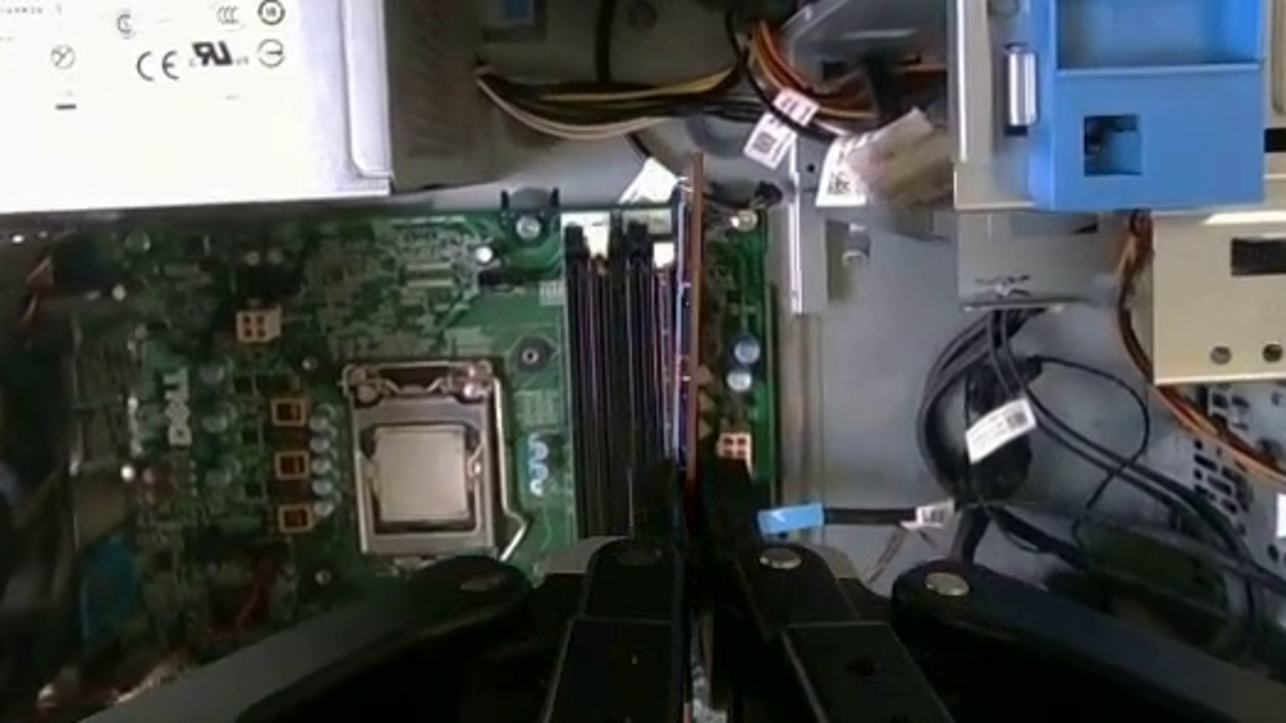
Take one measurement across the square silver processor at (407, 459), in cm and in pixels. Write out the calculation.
Actual span ~ 4.7 cm
Edge pixels: (355, 459), (495, 459)
Span in pixels = 495 - 355 = 140 px
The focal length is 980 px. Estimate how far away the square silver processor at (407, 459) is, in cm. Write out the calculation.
Depth = focal length * actual span / span in pixels = 980 * 4.7 / 140 = 32.9 cm
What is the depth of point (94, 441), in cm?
33.2
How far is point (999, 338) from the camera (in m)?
0.323
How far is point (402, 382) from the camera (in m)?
0.327
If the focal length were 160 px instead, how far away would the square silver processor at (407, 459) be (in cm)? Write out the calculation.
Depth = focal length * actual span / span in pixels = 160 * 4.7 / 140 = 5.4 cm
